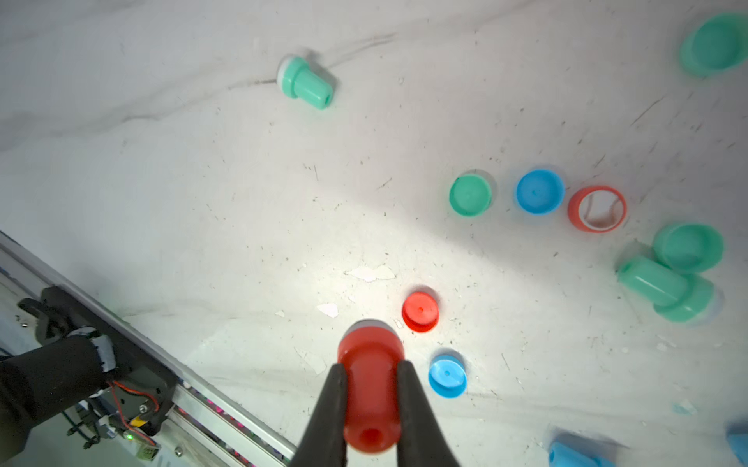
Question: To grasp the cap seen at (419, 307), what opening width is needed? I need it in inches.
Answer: I'd put it at 1.0 in.

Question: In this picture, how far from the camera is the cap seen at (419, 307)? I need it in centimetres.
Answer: It's about 19.2 cm away.

